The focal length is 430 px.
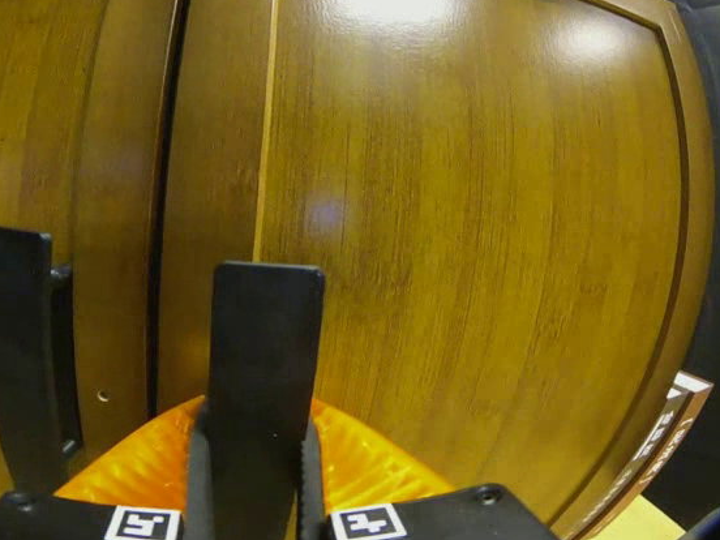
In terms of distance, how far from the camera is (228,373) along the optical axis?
0.110 metres

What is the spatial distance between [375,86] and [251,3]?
0.195 ft

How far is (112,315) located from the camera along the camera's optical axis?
0.443ft

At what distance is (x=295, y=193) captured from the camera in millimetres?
139

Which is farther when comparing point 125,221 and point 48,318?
point 125,221

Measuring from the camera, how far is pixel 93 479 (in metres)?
0.078

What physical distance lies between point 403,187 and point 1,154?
0.162 m

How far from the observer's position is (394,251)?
14.8 centimetres

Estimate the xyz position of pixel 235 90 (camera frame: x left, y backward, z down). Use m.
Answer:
(0.041, -0.126, -0.070)

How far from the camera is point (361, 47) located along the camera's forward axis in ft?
0.437

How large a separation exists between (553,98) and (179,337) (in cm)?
18.2

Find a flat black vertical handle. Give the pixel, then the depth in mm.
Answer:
[261,369], 111 mm

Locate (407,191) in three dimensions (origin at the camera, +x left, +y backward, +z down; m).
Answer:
(-0.018, -0.145, -0.031)

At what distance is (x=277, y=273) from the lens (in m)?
0.109

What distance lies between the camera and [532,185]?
0.504 ft

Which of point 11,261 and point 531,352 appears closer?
point 11,261

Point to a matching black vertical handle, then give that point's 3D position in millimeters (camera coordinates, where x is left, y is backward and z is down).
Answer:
(16,356), at (108, -100, 38)

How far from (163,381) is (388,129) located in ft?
0.438
